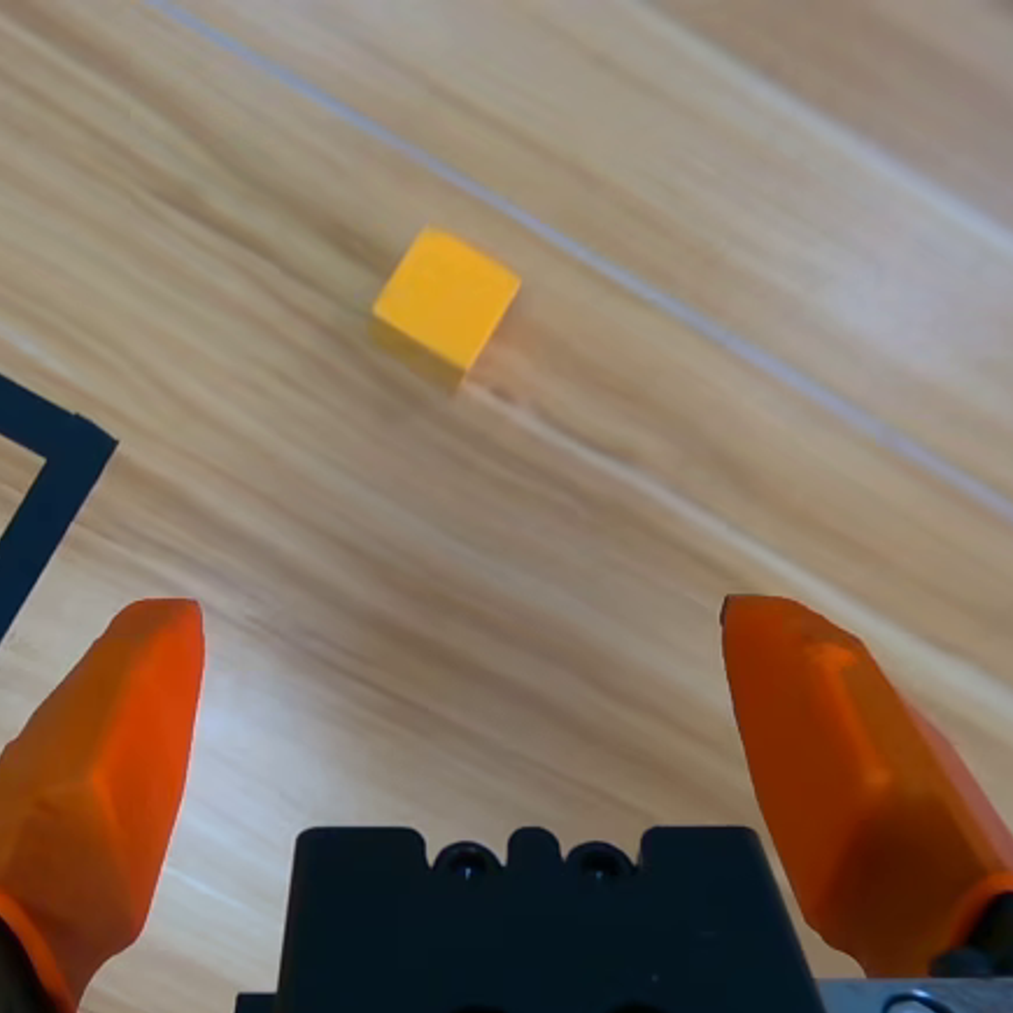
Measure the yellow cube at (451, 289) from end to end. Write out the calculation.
Actual size ≈ 4.5 cm
Endpoints: (408, 360), (476, 249)
Size in the image = √((476 − 408)² + (360 − 249)²) = 130 px
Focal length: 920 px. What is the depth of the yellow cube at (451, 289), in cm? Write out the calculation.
Depth = focal length × actual size ÷ size in the image = 920 × 4.5 ÷ 130 = 31.8 cm
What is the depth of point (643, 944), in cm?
7.1
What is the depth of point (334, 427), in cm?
35.1
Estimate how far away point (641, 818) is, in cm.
35.8
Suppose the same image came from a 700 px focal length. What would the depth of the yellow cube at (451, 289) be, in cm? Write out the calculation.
Depth = focal length × actual size ÷ size in the image = 700 × 4.5 ÷ 130 = 24.2 cm
